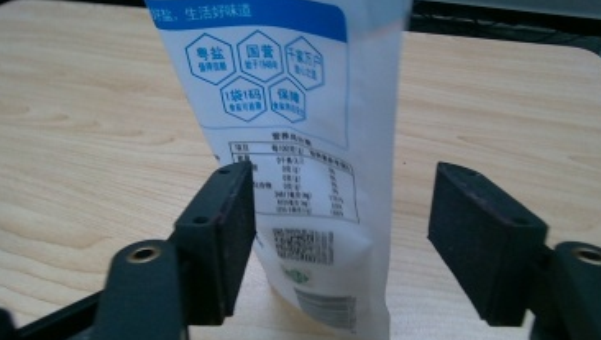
point column 53, row 32 camera range ... 48.0cm.
direct distance point column 53, row 32–point column 475, row 133 ... 52.6cm.
closest between point column 439, row 20 and point column 493, row 81 ... Point column 493, row 81.
point column 523, row 58 z distance from camera ... 33.7cm.
range point column 142, row 266 to point column 38, row 311 ... 19.0cm.
